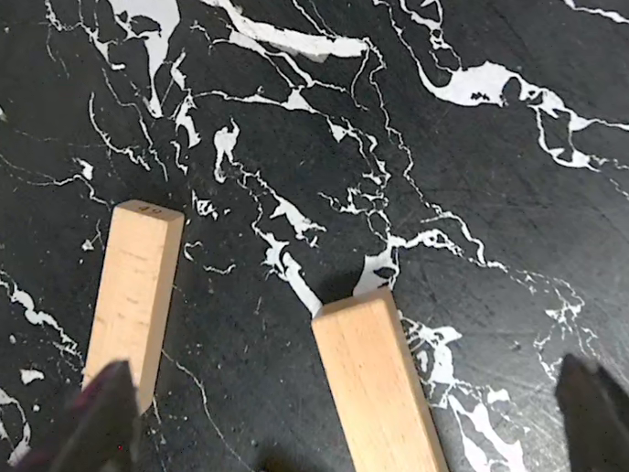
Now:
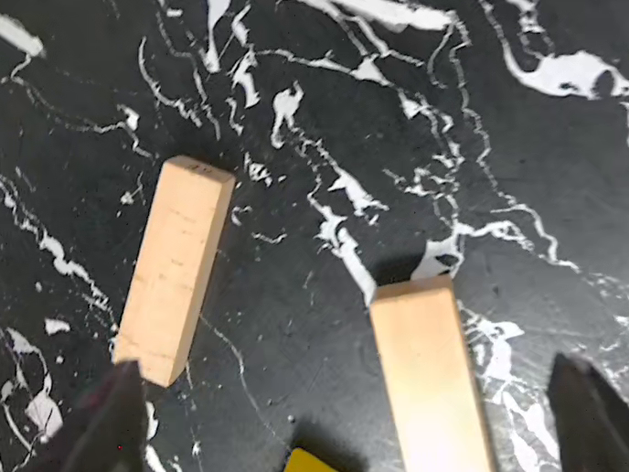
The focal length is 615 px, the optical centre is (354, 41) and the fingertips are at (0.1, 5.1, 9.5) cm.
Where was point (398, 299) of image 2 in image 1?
[337, 314]
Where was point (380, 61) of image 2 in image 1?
[307, 91]
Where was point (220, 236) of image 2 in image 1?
[174, 272]
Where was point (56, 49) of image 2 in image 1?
[14, 112]
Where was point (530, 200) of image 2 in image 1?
[455, 207]
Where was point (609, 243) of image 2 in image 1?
[531, 241]
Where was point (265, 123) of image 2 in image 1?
[208, 161]
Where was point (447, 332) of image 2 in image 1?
[386, 341]
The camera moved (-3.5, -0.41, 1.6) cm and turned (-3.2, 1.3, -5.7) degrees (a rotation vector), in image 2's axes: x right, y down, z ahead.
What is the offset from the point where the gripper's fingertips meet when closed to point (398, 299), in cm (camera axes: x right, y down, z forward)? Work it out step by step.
Match in image 1: (337, 314)
Lens distortion: small
Corrected for the turn = (337, 314) rotated by (3.2, -1.3, 5.7) degrees = (299, 271)
Disparity in x = 299 - 398 = -99 px
Pixels from centre = 299 - 354 = -55 px
Depth = (focal length * move right - pixels from centre * move ahead) / disparity = (615 * (-3.5) - (-55) * 1.6) / (-99) = (-2152.5 - (-88)) / (-99) = -2064.5 / (-99) = 20.9 cm
Right of the camera ~ 1.5 cm
Down from the camera ~ 8.1 cm
From the fingertips = (right, down, depth) - fingertips = (1.5, 8.1, 20.9) - (0.1, 5.1, 9.5) = (1.4, 3.0, 11.4) cm
Between the fingers? no
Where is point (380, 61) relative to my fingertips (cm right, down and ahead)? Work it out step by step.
Match in image 1: (307, 91)
Lens distortion: small
Corrected for the turn = (307, 91) rotated by (3.2, -1.3, 5.7) degrees = (290, 51)
Disparity in x = 290 - 380 = -90 px
Pixels from centre = 290 - 354 = -64 px
Depth = (focal length * move right - pixels from centre * move ahead) / disparity = (615 * (-3.5) - (-64) * 1.6) / (-90) = (-2152.5 - (-102.4)) / (-90) = -2050.1 / (-90) = 22.8 cm
Right of the camera = (x - centre x) * depth / focal length = (380 - 354) * 22.8 / 615 = 1.0 cm
Down from the camera = (y - centre y) * depth / focal length = (61 - 41) * 22.8 / 615 = 0.7 cm
From the fingertips = (right, down, depth) - fingertips = (1.0, 0.7, 22.8) - (0.1, 5.1, 9.5) = (0.9, -4.4, 13.3) cm
Between the fingers? no
